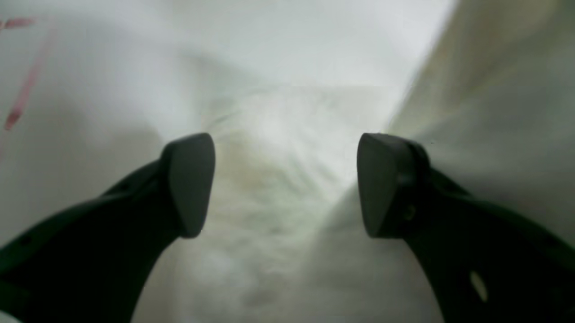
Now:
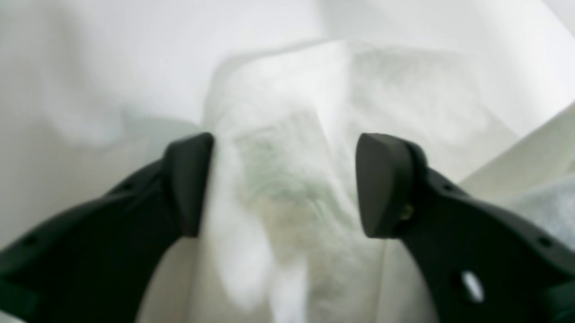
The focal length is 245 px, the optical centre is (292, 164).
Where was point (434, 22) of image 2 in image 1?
[366, 62]
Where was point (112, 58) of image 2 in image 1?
[165, 124]
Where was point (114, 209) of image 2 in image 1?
on the gripper
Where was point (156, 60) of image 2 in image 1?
[188, 121]
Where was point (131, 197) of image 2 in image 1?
on the gripper
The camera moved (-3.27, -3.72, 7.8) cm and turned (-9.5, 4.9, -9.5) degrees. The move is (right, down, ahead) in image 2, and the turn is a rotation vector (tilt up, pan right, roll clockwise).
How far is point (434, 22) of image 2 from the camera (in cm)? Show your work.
Match in image 1: (366, 62)
Lens distortion: small
Corrected for the turn = (366, 62) rotated by (9.5, -4.9, 9.5) degrees = (369, 27)
Disparity in x = 369 - 434 = -65 px
Pixels from centre = 369 - 292 = 77 px
Depth = (focal length * move right - pixels from centre * move ahead) / disparity = (245 * (-3.27) - 77 * 7.8) / (-65) = (-801.15 - 600.6) / (-65) = -1401.75 / (-65) = 21.6 cm
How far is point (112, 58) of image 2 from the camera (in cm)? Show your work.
Match in image 1: (165, 124)
Lens distortion: small
Corrected for the turn = (165, 124) rotated by (9.5, -4.9, 9.5) degrees = (143, 53)
Disparity in x = 143 - 112 = 31 px
Pixels from centre = 143 - 292 = -149 px
Depth = (focal length * move right - pixels from centre * move ahead) / disparity = (245 * (-3.27) - (-149) * 7.8) / 31 = (-801.15 - (-1162.2)) / 31 = 361.05 / 31 = 11.6 cm
